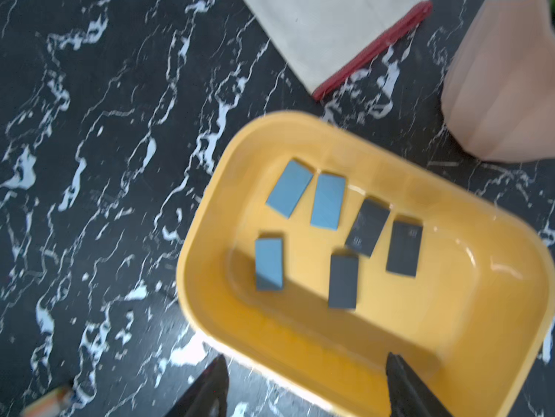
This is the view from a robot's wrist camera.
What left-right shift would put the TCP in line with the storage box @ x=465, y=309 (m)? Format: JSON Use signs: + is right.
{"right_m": 0.137}

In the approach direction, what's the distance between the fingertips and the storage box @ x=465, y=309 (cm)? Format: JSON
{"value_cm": 10.8}

